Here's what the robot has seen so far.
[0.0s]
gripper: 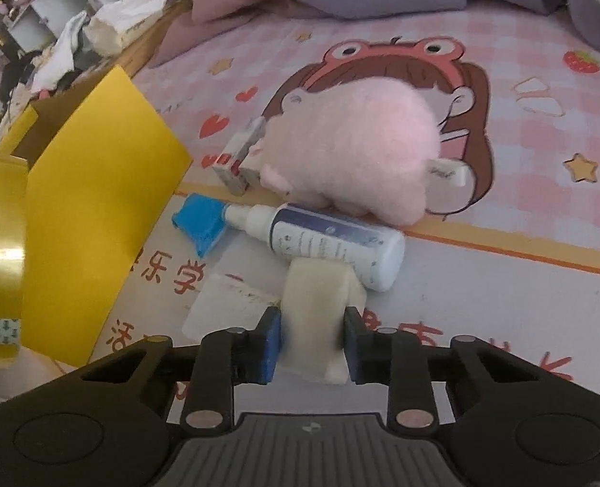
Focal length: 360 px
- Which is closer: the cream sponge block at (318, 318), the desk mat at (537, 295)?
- The cream sponge block
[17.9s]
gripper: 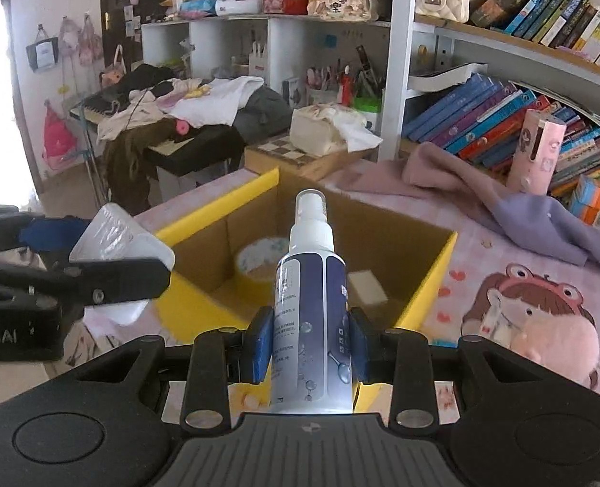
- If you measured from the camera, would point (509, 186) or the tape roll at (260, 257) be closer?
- The tape roll at (260, 257)
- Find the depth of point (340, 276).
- 5.4 in
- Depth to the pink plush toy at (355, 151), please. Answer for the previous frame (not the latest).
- 6.7 in
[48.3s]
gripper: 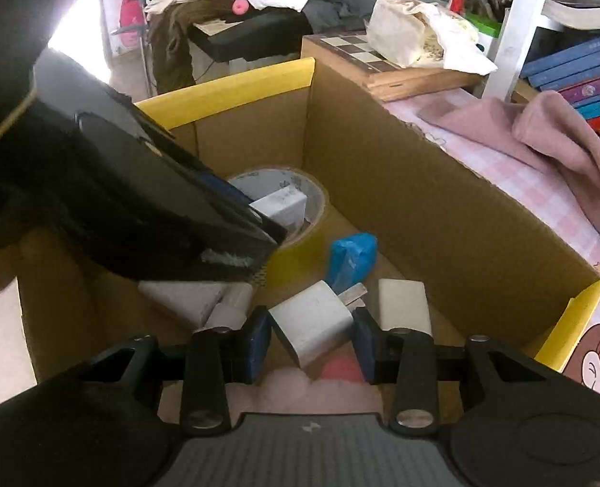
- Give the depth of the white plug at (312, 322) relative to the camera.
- 5.1 in
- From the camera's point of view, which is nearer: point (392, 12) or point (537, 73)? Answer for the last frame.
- Point (392, 12)
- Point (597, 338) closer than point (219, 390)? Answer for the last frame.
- No
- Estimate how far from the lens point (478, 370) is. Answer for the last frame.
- 2.7 in
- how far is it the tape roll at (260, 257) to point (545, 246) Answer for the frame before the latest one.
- 17.8 in
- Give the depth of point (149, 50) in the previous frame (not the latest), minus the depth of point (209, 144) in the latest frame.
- 40.7 in
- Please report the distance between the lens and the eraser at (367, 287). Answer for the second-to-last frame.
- 15.0 in
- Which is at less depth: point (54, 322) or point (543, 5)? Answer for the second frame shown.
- Point (54, 322)
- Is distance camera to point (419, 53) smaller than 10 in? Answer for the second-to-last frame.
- No
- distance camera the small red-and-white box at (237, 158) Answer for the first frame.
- 9.7 in
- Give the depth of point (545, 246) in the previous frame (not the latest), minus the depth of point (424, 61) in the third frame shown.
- 4.3 in
